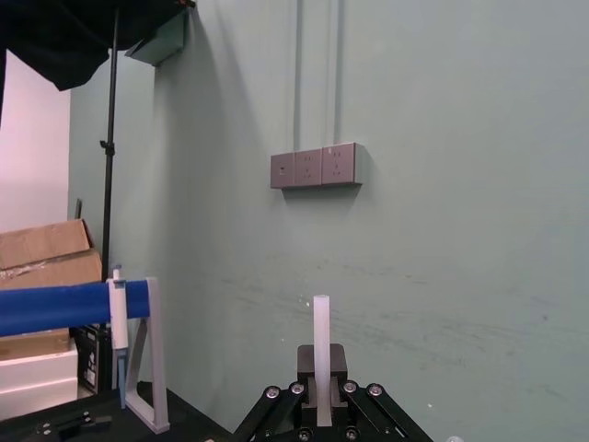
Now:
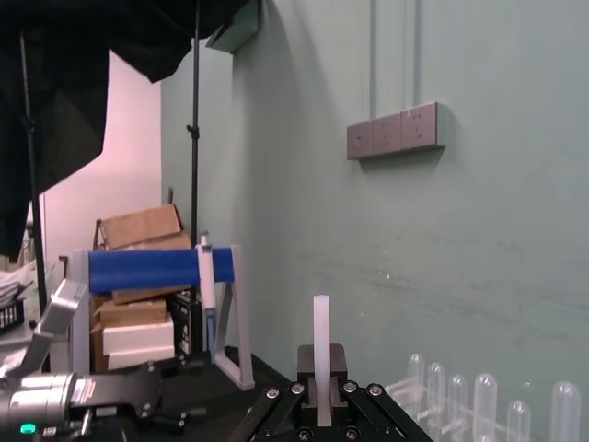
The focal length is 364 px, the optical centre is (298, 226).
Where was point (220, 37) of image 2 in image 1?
[141, 48]
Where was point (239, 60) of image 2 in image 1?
[162, 73]
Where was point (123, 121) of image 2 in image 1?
[23, 122]
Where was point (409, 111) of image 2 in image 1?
[329, 148]
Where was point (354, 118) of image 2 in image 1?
[278, 148]
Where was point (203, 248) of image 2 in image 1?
[116, 283]
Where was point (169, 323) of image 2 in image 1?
[73, 352]
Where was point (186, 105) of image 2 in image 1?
[100, 112]
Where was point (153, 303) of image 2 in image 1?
[53, 330]
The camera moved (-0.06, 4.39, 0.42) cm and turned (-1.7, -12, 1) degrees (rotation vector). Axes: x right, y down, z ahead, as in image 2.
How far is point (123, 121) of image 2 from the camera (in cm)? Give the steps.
Match in image 1: (23, 122)
Lens distortion: small
With the camera's turn undone = (23, 122) rotated by (1.7, 12, -1) degrees = (125, 127)
Parallax in y = 127 - 121 = 6 px, too small to triangulate
Depth ≈ 238.0 cm
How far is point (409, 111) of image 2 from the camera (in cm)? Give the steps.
Match in image 1: (329, 148)
Lens distortion: small
With the camera's turn undone = (329, 148) rotated by (1.7, 12, -1) degrees = (407, 132)
Parallax in y = 132 - 111 = 21 px
Pixels from centre = 132 - 226 = -94 px
Depth = (focal length * move down - pixels from centre * move ahead) / parallax = (364 * 4.39 - (-94) * 0.42) / 21 = (1597.96 - (-39.48)) / 21 = 1637.44 / 21 = 78.0 cm
